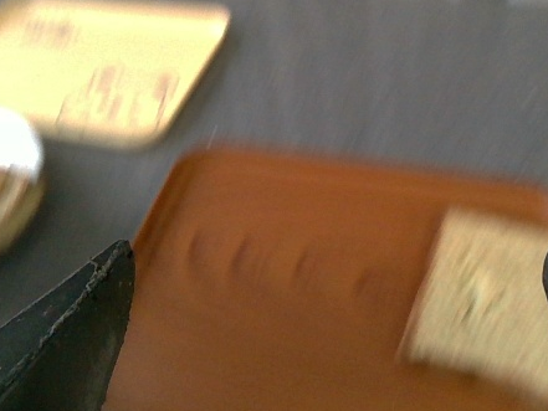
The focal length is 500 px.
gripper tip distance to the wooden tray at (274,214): 278 mm.
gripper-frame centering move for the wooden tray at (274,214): 27 mm to the left / 164 mm down.
